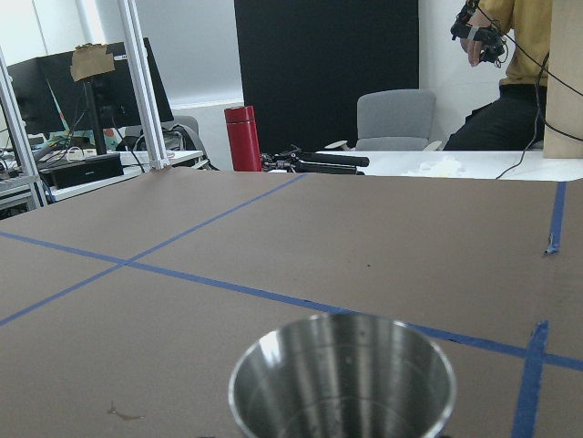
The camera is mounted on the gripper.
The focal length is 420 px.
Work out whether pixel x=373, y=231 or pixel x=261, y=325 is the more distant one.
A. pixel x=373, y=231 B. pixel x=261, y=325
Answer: A.
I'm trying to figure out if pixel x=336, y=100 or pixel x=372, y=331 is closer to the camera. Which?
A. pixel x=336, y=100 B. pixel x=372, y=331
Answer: B.
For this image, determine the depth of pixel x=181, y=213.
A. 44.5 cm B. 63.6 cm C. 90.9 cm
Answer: B.
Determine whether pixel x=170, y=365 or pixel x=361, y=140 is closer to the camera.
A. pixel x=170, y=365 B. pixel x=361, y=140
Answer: A.
